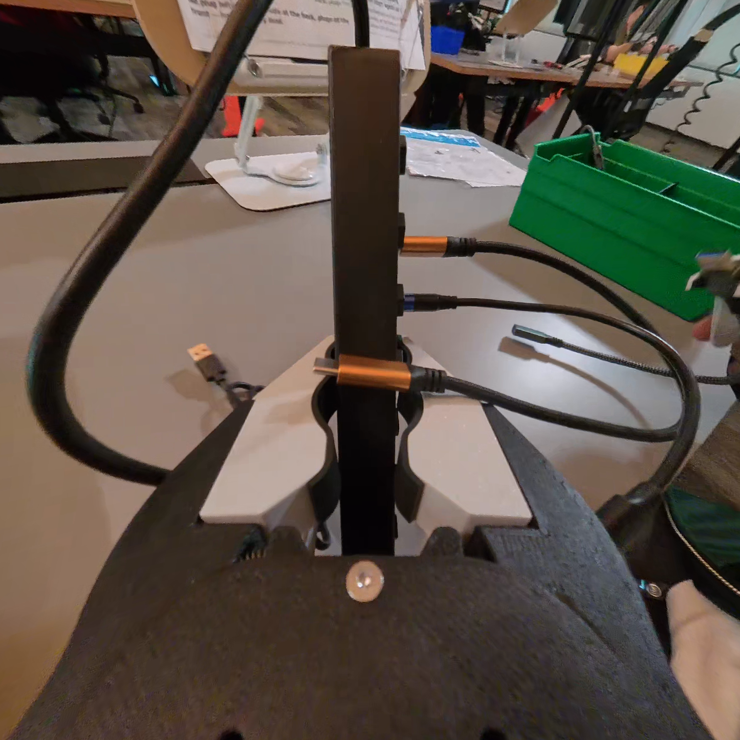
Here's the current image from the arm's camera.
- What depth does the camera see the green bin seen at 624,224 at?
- 37.2 cm from the camera.
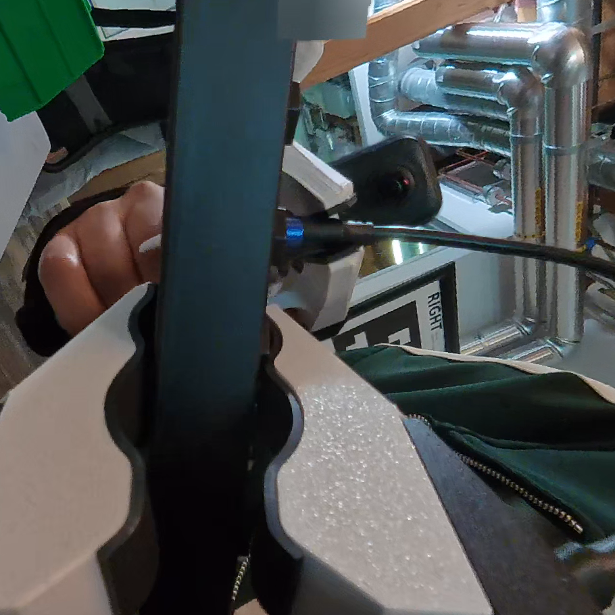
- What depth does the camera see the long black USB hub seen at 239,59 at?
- 9.2 cm from the camera.
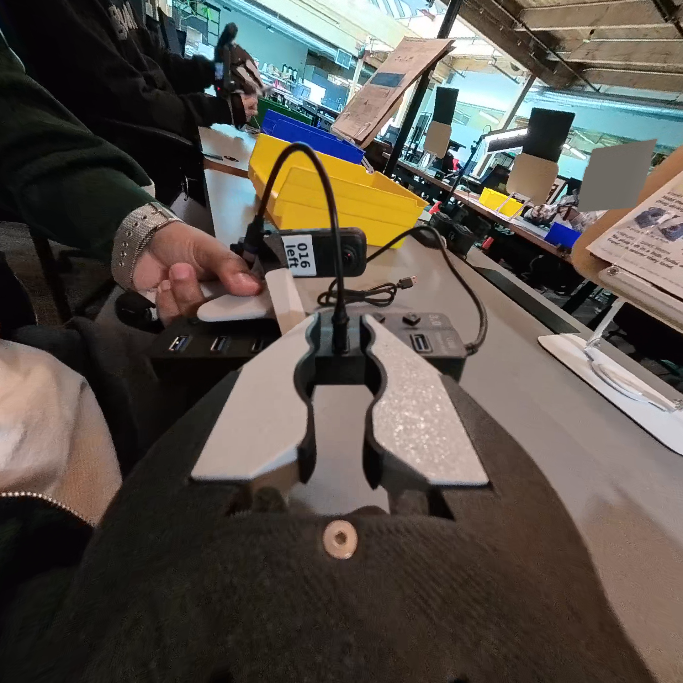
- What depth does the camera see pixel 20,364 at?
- 19.9 cm from the camera.
